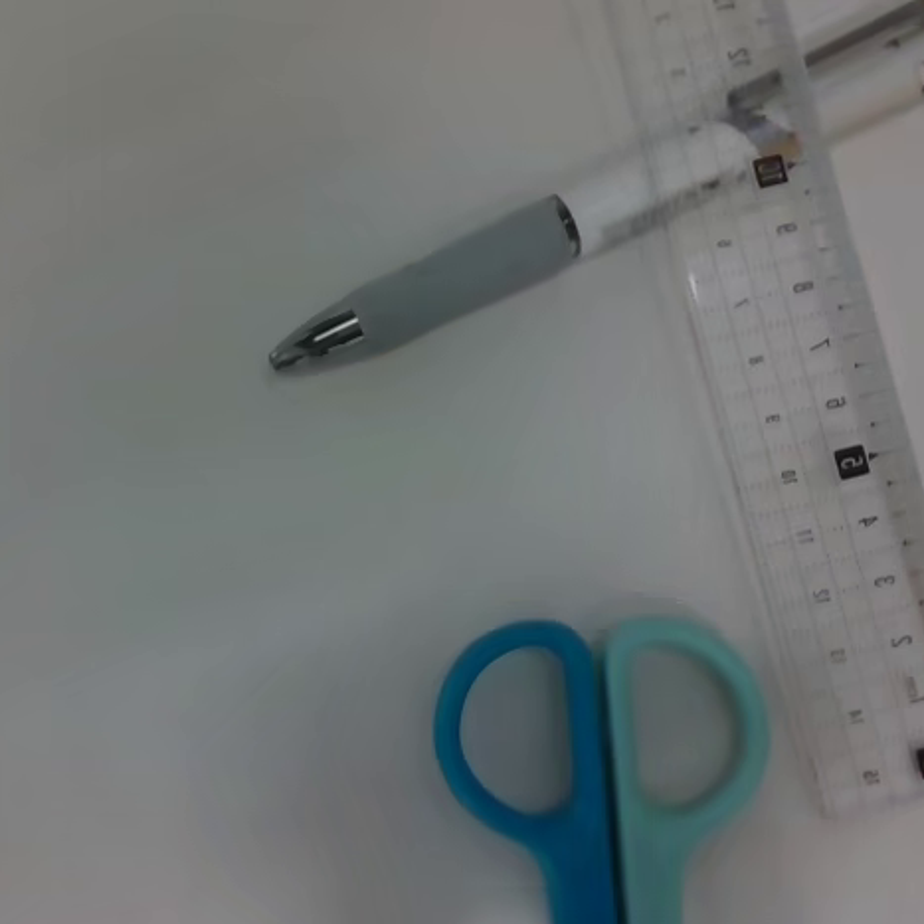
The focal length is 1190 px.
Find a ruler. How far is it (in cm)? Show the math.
Pixel: (833, 513)
Opposite edges: (715, 411), (888, 367)
Size in the image = √((888 − 715)² + (411 − 367)²) = 179 px
Actual size ≈ 2.9 cm
Depth = focal length × actual size ÷ size in the image = 1190 × 2.9 ÷ 179 = 19.3 cm
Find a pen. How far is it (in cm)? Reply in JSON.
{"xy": [873, 70], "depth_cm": 20.9}
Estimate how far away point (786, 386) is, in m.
0.202
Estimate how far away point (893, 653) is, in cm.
19.6
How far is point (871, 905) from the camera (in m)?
0.192
